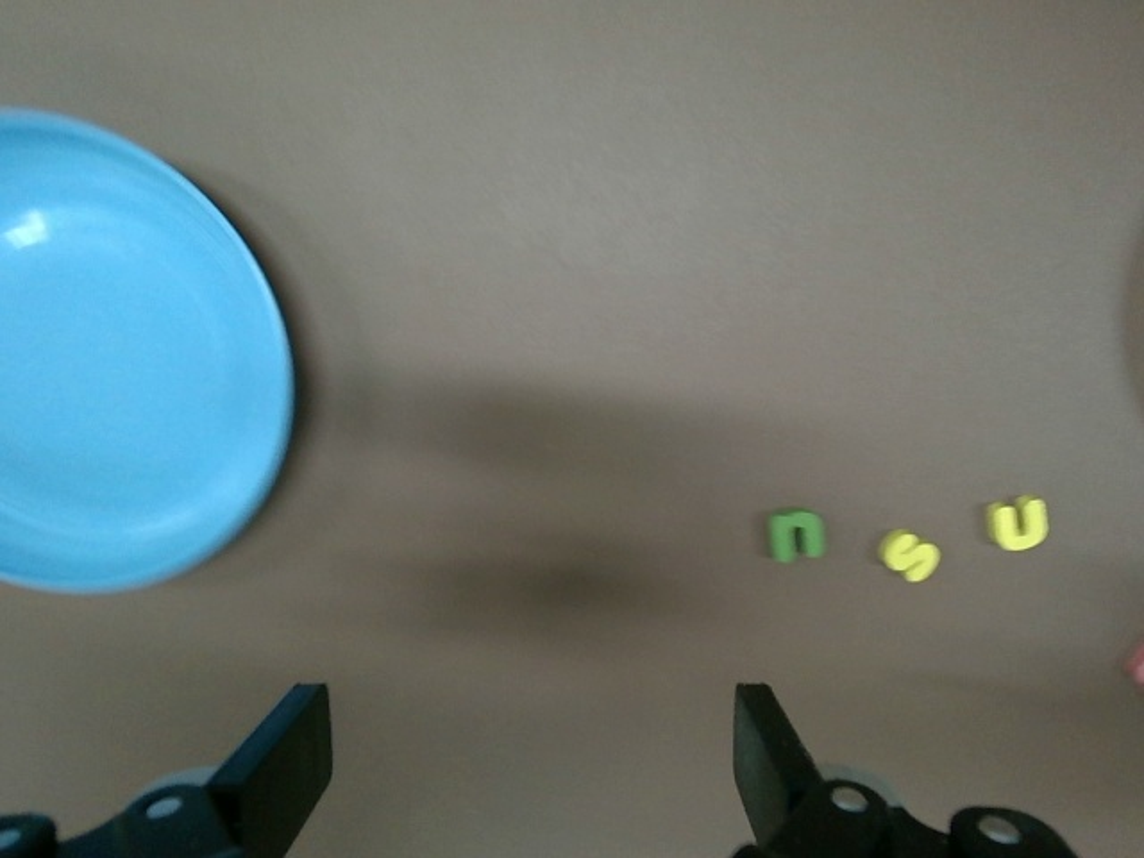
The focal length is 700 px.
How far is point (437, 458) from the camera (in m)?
0.326
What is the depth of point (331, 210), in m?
0.303
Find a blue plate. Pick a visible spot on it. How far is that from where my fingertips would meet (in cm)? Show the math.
Where the fingertips would meet: at (534, 698), depth ≈ 16.4 cm
Blue plate: at (126, 358), depth ≈ 30.5 cm
Ahead = object depth - fingertip depth = 30.5 - 16.4 = 14.1 cm
Right of the fingertips ≈ -19.0 cm
Down from the fingertips ≈ -9.7 cm
Distance = √(ahead² + right² + down²) = √(14.1² + (-19.0)² + (-9.7)²) = 25.6 cm
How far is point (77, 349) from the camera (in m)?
0.304
